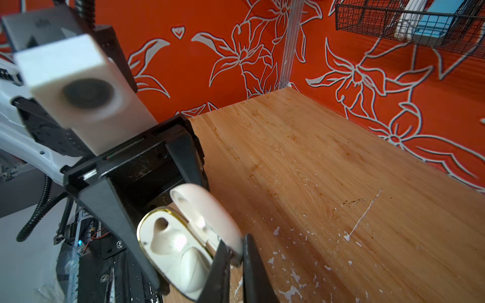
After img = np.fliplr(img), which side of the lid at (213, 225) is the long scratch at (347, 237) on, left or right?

Left.

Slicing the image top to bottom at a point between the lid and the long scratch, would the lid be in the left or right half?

Left.

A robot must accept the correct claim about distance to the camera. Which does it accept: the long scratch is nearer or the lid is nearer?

The lid is nearer.

